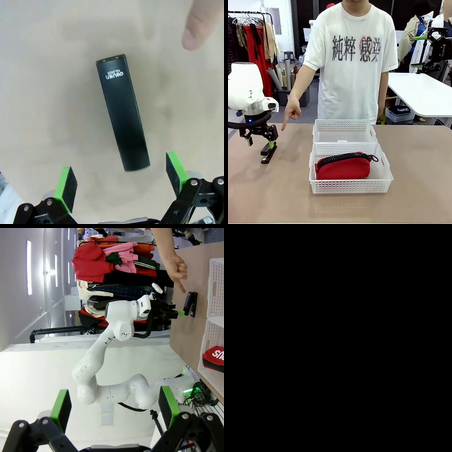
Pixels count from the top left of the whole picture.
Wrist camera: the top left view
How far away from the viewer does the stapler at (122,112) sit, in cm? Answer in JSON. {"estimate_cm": 15.4}
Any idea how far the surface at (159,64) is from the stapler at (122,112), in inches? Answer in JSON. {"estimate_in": 3.0}
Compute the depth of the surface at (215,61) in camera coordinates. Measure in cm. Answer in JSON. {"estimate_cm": 18.1}
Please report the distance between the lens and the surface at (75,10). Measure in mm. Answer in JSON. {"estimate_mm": 159}
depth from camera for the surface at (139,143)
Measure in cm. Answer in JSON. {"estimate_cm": 15.8}
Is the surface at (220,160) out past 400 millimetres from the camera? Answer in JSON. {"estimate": false}
